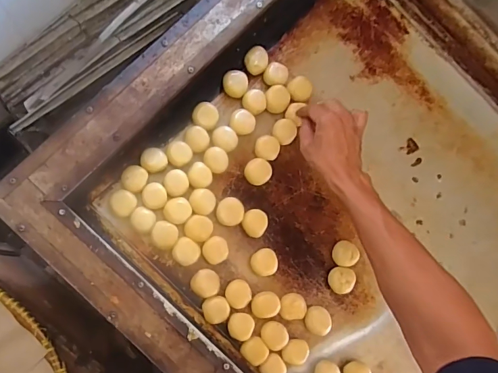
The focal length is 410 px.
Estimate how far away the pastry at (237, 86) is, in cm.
60.8
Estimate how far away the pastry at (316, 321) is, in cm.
60.1
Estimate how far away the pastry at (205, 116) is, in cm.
60.4
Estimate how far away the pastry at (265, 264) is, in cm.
59.8
